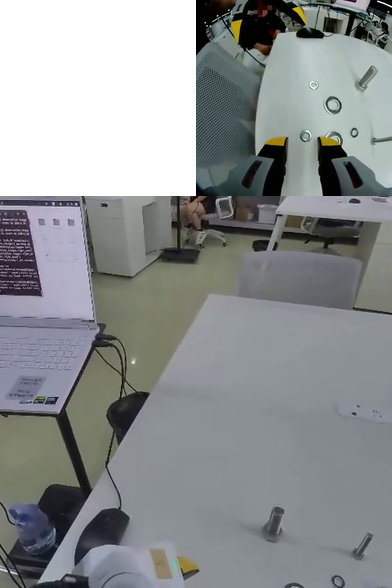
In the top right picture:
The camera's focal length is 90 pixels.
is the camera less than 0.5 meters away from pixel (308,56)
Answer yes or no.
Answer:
Yes.
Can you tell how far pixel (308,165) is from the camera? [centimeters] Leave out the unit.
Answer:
10.7
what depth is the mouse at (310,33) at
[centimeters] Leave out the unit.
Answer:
26.0
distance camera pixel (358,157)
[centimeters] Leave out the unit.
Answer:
9.7
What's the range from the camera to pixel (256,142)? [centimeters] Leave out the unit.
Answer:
13.2
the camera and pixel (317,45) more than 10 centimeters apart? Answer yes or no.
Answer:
Yes.
